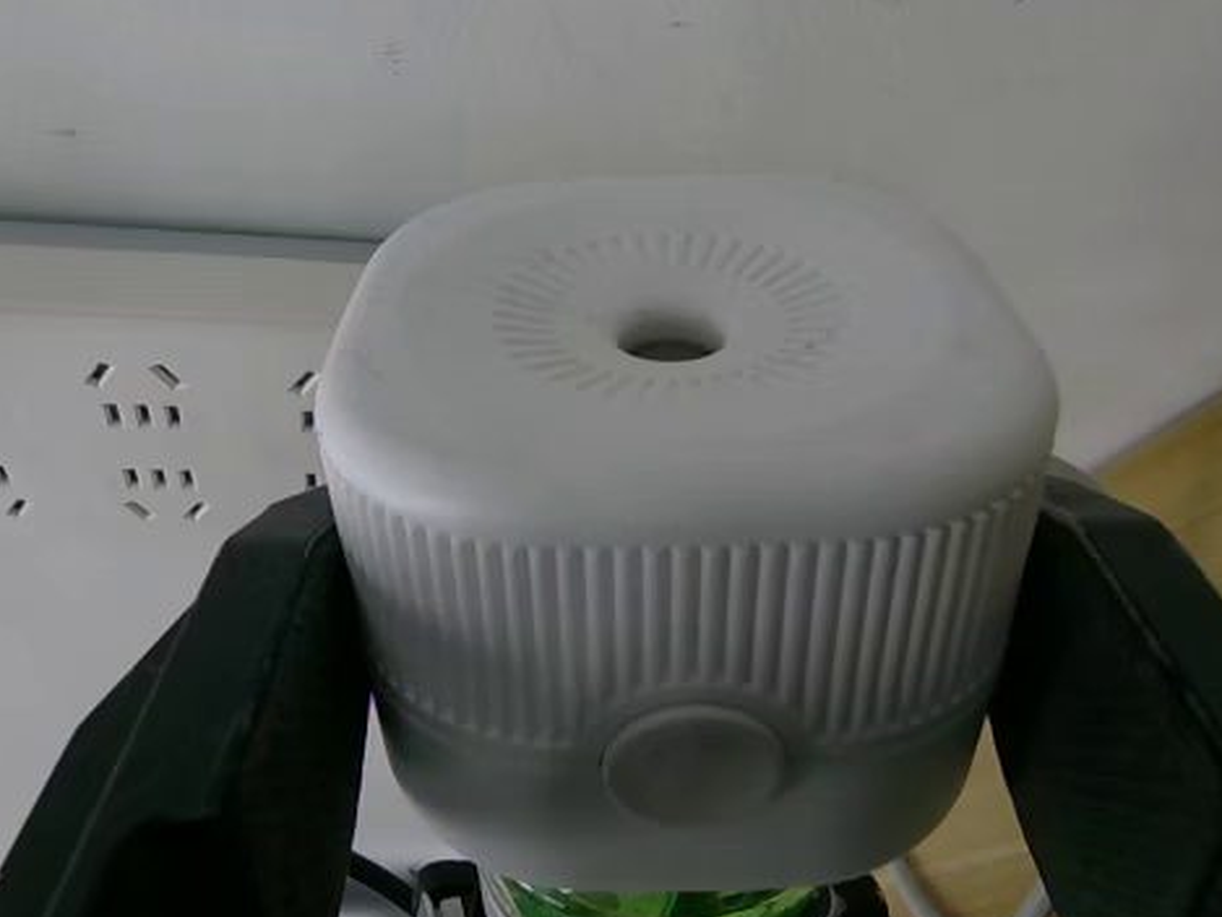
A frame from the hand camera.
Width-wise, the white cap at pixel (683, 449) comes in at 5.1 centimeters.
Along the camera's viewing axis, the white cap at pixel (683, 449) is 6.8 centimeters out.
